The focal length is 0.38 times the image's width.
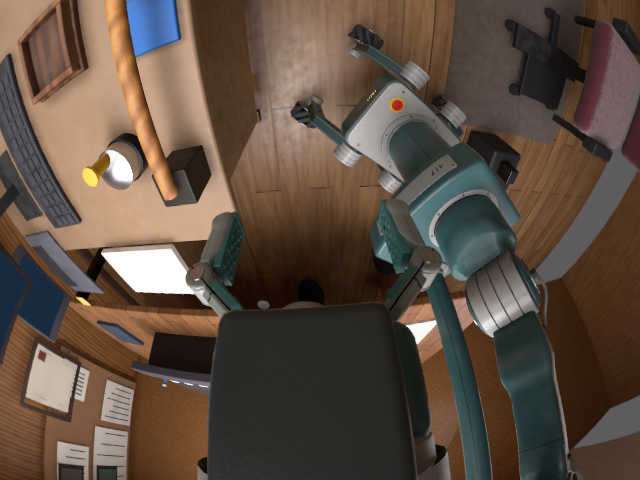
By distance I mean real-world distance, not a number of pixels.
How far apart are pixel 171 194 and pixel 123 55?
0.22 meters

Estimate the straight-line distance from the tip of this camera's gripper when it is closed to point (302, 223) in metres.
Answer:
1.44

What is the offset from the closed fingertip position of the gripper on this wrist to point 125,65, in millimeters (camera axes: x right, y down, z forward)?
(-230, -199, 48)

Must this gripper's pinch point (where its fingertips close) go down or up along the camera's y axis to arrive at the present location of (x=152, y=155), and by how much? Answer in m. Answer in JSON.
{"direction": "up", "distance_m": 0.106}

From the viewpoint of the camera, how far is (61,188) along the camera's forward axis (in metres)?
0.37

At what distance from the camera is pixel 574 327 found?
212.8 centimetres

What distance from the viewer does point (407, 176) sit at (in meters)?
0.56

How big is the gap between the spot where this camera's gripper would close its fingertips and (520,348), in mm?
338

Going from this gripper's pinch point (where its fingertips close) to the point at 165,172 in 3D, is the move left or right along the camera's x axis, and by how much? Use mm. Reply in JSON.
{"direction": "left", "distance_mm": 222}

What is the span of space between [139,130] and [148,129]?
0.01m

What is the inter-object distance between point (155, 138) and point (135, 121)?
0.04m

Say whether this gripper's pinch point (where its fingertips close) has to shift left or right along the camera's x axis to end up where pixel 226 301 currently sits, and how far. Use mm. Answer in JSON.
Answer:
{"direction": "left", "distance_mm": 28}

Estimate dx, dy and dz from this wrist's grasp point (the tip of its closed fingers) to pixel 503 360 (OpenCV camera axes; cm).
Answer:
(26.1, 18.0, 11.8)

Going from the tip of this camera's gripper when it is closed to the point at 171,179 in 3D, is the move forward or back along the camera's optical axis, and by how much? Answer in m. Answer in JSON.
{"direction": "forward", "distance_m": 0.191}

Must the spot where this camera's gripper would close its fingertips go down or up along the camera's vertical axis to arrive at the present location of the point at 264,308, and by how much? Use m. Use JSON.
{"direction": "down", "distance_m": 0.025}

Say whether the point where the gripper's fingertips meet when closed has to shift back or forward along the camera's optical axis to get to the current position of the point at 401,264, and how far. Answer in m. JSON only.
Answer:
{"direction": "back", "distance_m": 0.023}

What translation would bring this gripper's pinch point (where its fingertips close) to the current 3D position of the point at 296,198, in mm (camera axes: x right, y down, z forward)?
(-133, -232, 1281)

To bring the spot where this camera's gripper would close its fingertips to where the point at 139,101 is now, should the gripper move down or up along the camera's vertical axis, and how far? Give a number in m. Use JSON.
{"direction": "up", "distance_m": 0.164}

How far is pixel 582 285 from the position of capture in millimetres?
2270

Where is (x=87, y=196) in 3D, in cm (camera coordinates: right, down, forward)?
(-60.6, -11.3, 41.2)
